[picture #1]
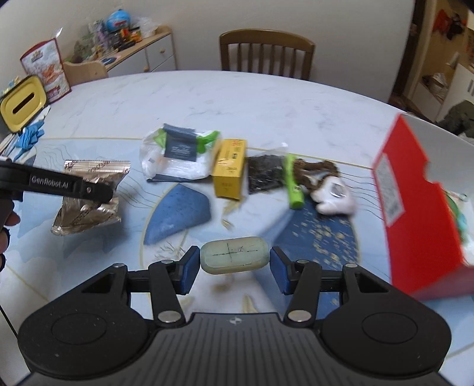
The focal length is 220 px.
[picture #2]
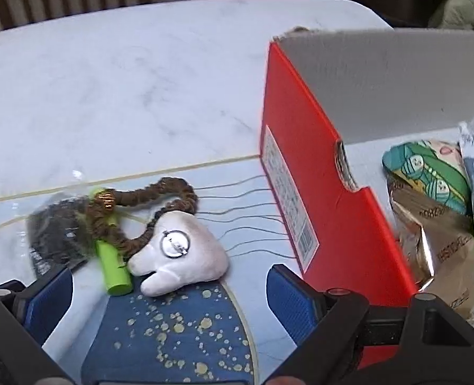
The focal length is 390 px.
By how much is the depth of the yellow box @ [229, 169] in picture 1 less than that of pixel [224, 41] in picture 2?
6.8 in

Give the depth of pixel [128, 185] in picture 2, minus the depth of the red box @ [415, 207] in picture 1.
4.6 in

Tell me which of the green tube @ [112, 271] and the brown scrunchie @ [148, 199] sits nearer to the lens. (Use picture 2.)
the green tube

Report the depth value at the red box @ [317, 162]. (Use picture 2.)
8.1 in

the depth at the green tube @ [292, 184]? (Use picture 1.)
10.3 in

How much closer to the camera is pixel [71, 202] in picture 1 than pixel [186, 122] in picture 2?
6.1 in

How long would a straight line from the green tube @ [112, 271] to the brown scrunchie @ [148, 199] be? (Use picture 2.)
2.5 in

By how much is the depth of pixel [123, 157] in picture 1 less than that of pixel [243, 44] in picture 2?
4.0 in

